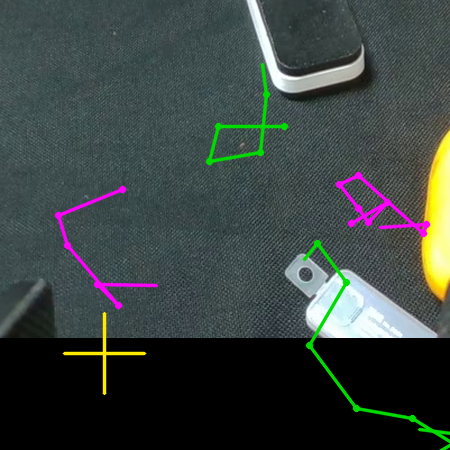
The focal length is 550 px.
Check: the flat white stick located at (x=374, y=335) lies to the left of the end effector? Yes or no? no
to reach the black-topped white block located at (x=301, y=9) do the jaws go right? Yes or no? yes
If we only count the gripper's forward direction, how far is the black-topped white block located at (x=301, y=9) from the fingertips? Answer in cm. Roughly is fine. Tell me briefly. Something like 30 cm.
